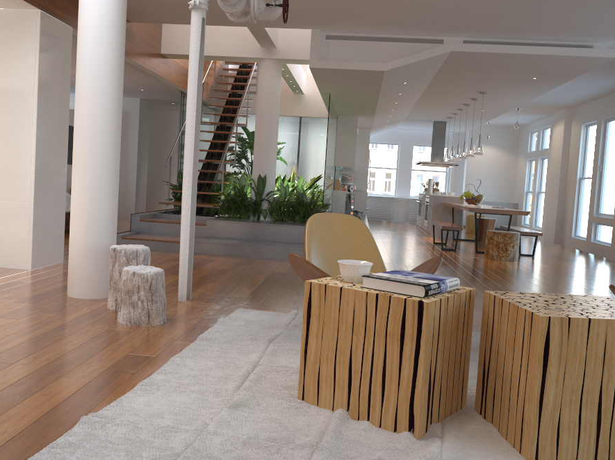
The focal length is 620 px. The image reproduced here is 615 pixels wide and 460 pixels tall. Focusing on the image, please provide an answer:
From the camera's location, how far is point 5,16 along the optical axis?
5.29 meters

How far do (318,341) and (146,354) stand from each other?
1.08 m

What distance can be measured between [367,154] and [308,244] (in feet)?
35.7

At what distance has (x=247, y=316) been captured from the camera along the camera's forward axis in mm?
4151

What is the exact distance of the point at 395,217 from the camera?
17060mm

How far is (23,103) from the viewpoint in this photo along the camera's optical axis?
533cm

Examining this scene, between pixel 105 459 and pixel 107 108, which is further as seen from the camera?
pixel 107 108

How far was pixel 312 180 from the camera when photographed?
11.2 metres

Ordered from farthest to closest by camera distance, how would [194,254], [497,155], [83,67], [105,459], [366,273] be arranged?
[497,155]
[194,254]
[83,67]
[366,273]
[105,459]

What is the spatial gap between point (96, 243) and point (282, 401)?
2370 millimetres

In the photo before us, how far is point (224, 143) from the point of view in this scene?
1015 cm

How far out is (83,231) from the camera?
14.2ft

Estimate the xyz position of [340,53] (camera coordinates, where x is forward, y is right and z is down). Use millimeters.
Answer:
(7245, 393, -2092)

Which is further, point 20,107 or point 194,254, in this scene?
point 194,254

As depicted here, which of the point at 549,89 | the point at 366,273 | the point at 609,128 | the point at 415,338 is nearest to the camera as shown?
the point at 415,338

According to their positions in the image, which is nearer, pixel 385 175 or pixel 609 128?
pixel 609 128

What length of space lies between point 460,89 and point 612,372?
26.5ft

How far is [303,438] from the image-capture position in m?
2.23

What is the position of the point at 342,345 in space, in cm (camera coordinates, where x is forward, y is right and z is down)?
(246, 14, 46)

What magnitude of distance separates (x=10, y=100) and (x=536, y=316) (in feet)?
16.0

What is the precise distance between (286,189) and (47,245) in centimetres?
370

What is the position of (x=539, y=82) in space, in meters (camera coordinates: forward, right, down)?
(8.66, 3.26, -2.07)

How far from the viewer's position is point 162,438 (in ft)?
7.04
